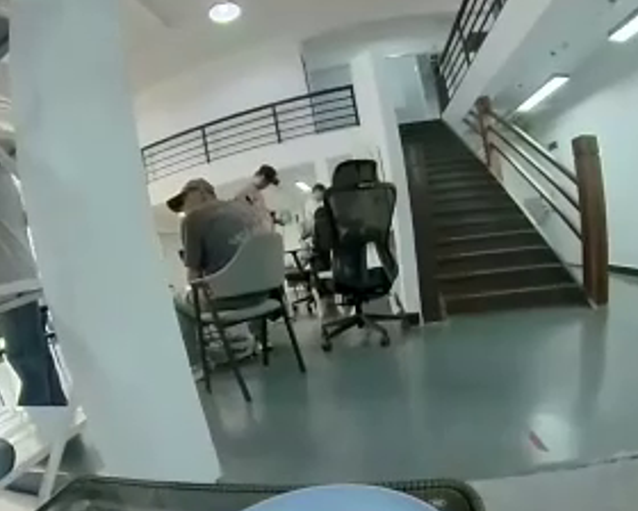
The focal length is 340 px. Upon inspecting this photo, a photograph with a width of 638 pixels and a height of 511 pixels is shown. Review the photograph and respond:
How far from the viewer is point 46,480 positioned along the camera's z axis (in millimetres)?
568

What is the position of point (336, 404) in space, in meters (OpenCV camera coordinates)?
(0.079, 0.636, 1.383)

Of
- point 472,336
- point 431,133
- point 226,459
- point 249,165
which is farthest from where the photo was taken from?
point 249,165

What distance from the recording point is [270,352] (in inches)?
91.71

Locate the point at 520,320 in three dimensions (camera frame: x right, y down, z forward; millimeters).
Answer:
(1373, 379, 2147)

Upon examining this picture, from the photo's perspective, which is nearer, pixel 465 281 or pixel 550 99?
pixel 465 281

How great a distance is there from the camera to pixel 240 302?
1.67 meters

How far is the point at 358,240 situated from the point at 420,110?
213.22 inches

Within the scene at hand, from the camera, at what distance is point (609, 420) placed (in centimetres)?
88.6

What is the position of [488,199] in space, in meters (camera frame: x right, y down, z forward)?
(1.839, -0.669, 3.696)

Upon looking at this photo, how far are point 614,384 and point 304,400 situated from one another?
1361mm

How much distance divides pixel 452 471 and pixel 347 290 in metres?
1.40

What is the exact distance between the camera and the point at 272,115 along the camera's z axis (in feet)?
21.26

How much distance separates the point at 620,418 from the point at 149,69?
845.3 centimetres

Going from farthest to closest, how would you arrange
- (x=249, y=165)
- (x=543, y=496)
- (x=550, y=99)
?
(x=249, y=165) → (x=550, y=99) → (x=543, y=496)

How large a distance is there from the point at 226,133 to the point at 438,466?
6742mm

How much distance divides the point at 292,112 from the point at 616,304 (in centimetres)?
591.4

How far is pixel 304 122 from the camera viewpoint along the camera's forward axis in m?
6.52

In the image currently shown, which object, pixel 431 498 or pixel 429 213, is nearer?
pixel 431 498

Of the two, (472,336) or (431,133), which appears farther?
(431,133)

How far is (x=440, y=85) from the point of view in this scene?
6055 mm

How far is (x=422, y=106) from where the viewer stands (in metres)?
6.56

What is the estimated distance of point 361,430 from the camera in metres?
1.14
